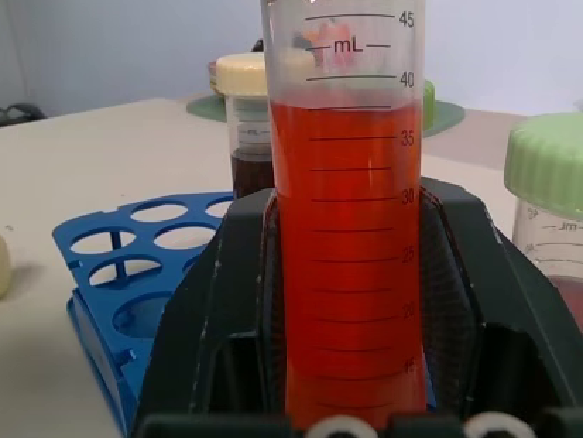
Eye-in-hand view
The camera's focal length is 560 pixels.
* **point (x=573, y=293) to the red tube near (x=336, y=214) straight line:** 5.4 cm
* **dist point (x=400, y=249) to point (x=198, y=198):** 20.3 cm
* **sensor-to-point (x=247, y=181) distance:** 22.7 cm
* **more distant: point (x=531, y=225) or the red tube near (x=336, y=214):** point (x=531, y=225)
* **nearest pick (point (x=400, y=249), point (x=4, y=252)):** point (x=400, y=249)
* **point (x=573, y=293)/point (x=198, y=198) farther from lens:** point (x=198, y=198)
